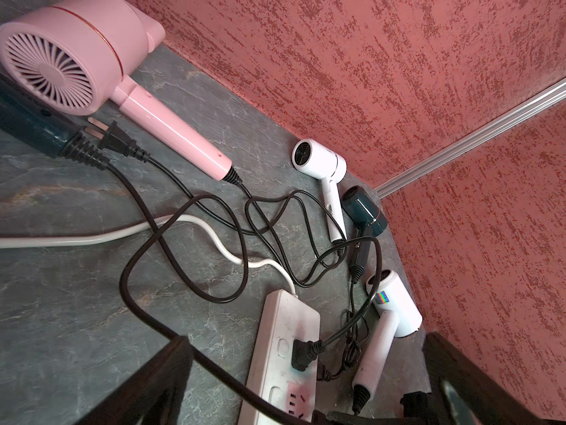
| the smooth pink plastic blow dryer near (72, 49) distance from fingertips | 27 centimeters |
| the power strip near (284, 385) L/R of the fingertips | left |
| fingertip distance (the black plug near (115, 140)) | 25 centimeters |
| gripper advance needed to reach the power strip near (284, 385) | 8 centimeters |
| Camera frame vertical offset sign from the gripper axis for the power strip near (284, 385) | down |
